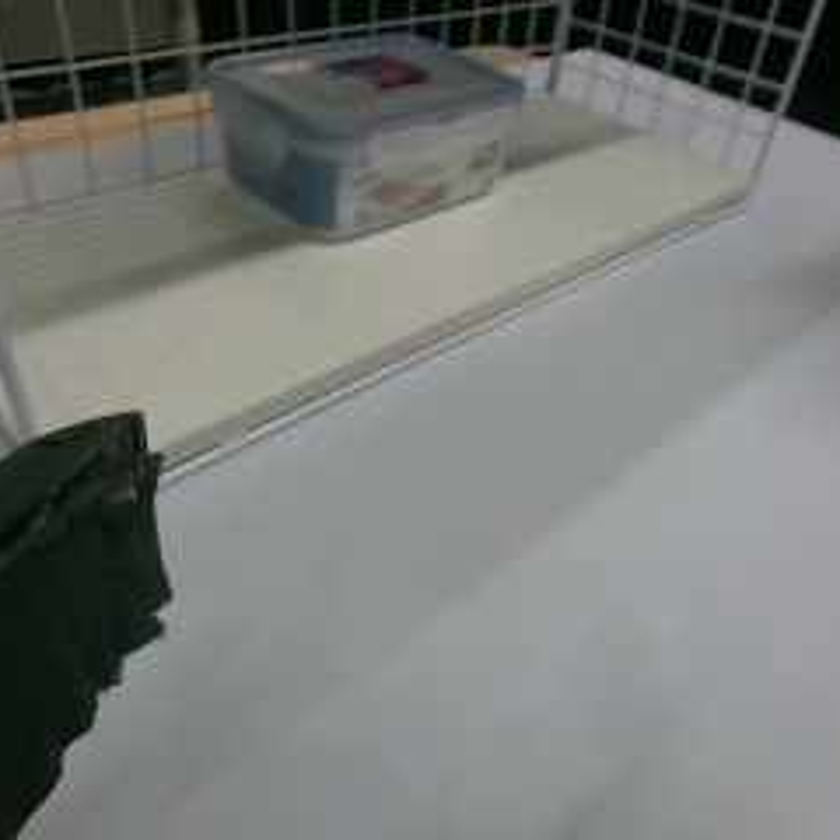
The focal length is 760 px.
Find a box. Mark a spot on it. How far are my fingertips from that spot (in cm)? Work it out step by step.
Where the fingertips would meet: at (516, 470), depth ~ 11.4 cm
Box: at (365, 134), depth ~ 28.7 cm
Ahead = object depth - fingertip depth = 28.7 - 11.4 = 17.3 cm
Right of the fingertips ~ -4.2 cm
Down from the fingertips ~ -11.6 cm
Straight-line distance = sqrt(ahead**2 + right**2 + down**2) = sqrt(17.3**2 + (-4.2)**2 + (-11.6)**2) = 21.2 cm
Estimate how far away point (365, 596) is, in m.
0.20
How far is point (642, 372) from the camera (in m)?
0.30
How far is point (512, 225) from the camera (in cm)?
35.2
